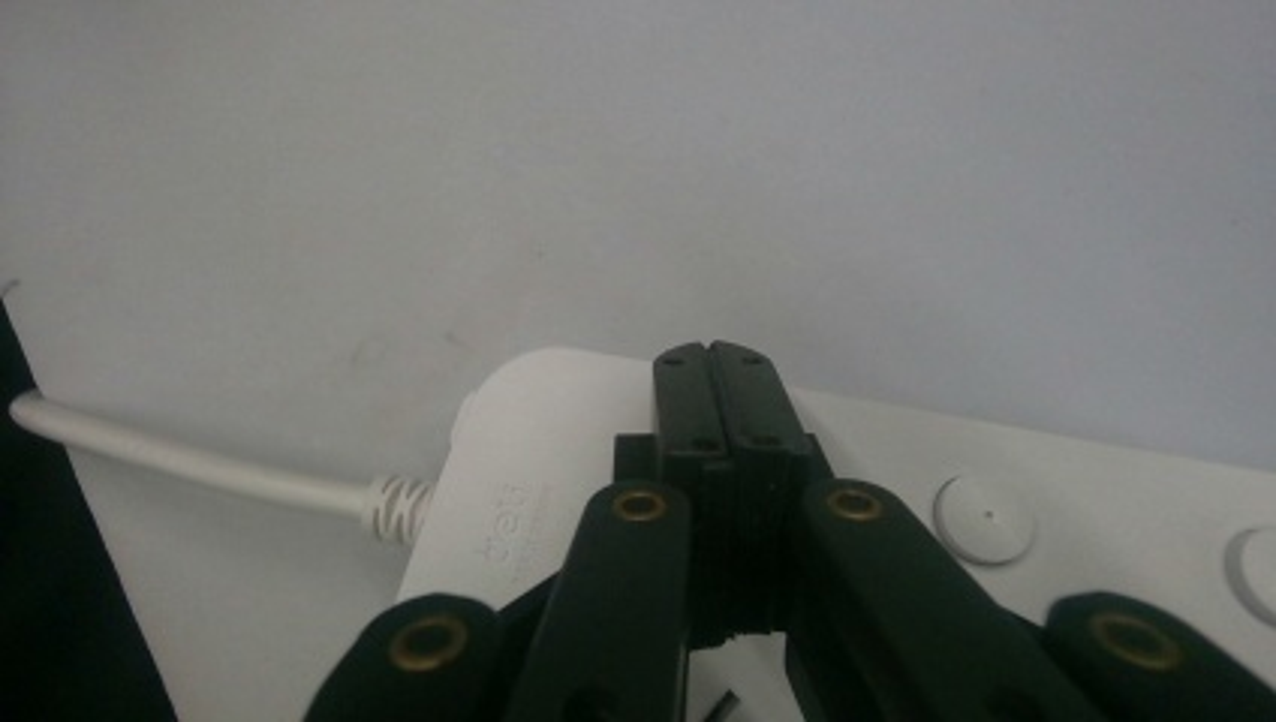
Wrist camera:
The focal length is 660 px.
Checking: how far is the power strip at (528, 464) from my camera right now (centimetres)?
Its depth is about 11.2 cm.

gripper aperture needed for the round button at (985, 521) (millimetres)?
About 15 mm across.

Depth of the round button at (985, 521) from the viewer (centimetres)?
That's 10.2 cm.

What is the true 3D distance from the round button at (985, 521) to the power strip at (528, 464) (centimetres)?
~7.4 cm

